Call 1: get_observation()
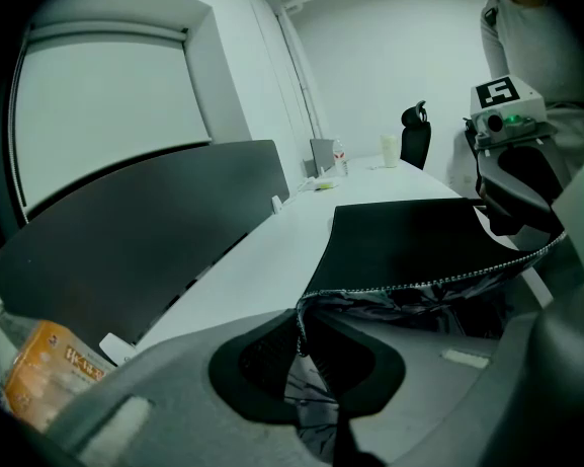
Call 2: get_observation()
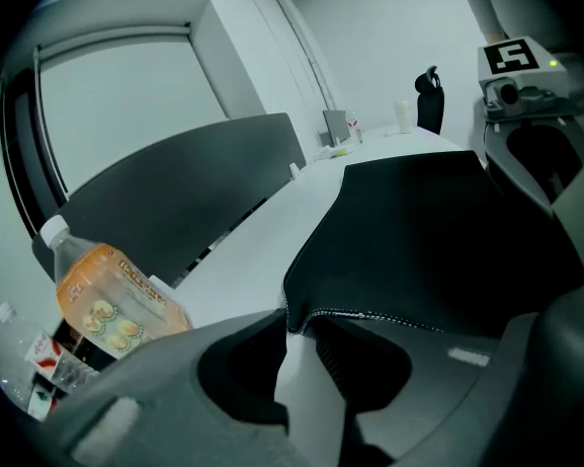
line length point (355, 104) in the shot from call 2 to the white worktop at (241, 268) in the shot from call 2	190.4 cm.
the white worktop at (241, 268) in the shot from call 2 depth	23.6 cm.
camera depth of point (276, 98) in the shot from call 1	72.2 cm.
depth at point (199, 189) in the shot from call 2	29.3 cm.
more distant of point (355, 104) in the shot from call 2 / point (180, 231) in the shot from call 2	Point (355, 104) in the shot from call 2.
